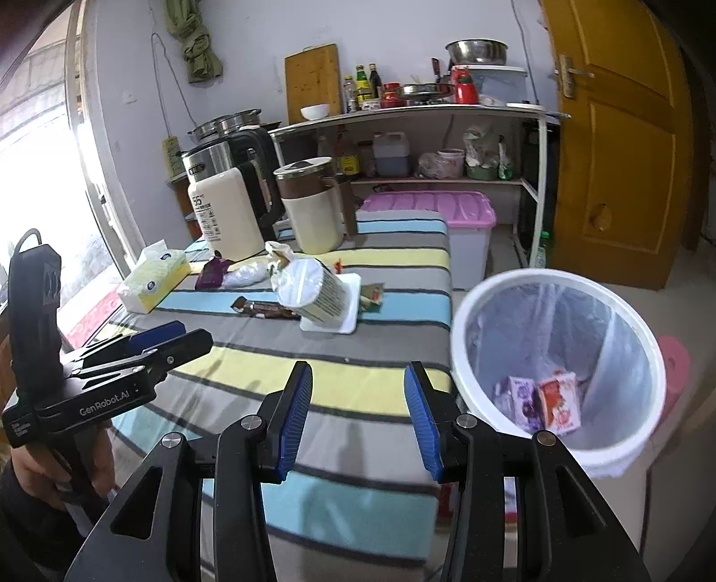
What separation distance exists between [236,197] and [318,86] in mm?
1122

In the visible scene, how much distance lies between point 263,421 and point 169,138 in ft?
5.538

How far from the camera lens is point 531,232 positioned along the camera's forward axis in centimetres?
102.3

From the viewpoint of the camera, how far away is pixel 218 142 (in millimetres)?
353

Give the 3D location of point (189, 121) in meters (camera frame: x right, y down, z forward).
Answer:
(-1.007, -1.084, 1.176)

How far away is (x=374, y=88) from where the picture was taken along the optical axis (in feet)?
3.323

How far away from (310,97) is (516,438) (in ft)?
5.023

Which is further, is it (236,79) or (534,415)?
(236,79)

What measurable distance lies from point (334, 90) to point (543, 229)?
117.0 cm

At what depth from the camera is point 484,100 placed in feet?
2.259

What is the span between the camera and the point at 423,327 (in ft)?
0.844

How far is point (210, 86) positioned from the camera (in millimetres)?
1185

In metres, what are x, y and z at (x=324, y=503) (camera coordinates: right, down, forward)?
(-0.020, 0.132, 0.143)

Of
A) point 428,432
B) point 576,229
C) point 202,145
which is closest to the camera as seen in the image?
point 428,432

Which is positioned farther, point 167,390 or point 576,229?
point 576,229

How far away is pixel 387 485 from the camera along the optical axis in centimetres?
14.9

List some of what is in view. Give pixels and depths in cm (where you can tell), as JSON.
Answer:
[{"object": "white foam tray", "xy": [351, 309], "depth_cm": 26.9}, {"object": "lined white bin", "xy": [553, 363], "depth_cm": 31.8}, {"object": "pink-lidded storage box", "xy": [447, 210]}, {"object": "loaded kitchen shelf", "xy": [425, 116]}, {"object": "purple carton", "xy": [521, 398], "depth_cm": 28.0}, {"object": "red carton", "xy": [559, 403], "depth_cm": 24.6}]

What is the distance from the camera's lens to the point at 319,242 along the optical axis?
0.408m
